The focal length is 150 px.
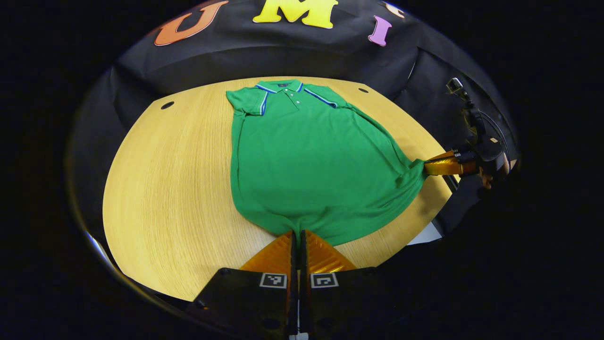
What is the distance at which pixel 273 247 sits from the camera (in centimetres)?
11.1

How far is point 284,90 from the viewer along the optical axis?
401 millimetres

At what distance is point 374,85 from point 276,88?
0.663 metres

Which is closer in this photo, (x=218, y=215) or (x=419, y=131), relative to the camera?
(x=218, y=215)

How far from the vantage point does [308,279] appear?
0.068 m

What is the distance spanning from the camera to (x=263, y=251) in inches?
4.06

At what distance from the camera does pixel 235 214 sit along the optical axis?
0.553 ft

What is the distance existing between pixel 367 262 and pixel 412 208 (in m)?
0.142

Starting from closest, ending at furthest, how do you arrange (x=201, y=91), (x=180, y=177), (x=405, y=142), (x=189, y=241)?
(x=189, y=241) → (x=180, y=177) → (x=405, y=142) → (x=201, y=91)

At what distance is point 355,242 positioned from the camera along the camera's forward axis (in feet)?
0.547

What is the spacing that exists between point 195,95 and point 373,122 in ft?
1.959

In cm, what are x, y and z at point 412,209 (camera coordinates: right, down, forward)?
(20.0, 7.6, 20.9)

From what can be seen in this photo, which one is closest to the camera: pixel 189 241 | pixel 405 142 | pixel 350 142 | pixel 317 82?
pixel 189 241

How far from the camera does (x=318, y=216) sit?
0.590 feet

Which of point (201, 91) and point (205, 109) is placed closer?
point (205, 109)

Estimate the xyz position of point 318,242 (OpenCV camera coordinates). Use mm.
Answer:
(16, 71, 120)

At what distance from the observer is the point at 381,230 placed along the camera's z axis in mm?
181

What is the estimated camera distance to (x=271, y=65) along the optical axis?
0.468 meters

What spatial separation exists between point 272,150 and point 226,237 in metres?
0.161

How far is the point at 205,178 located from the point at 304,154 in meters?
0.162

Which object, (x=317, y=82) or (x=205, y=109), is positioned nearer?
(x=205, y=109)

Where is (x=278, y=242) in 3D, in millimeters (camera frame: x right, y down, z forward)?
(-20, 72, 121)

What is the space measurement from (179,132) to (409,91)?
3.730 feet
